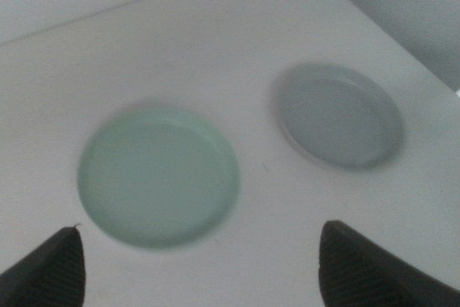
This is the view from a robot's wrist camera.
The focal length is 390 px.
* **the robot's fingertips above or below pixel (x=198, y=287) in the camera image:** above
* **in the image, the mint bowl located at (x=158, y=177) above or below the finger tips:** above
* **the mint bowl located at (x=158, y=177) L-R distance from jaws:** left by 4.0 cm
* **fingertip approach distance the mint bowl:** 33.7 cm
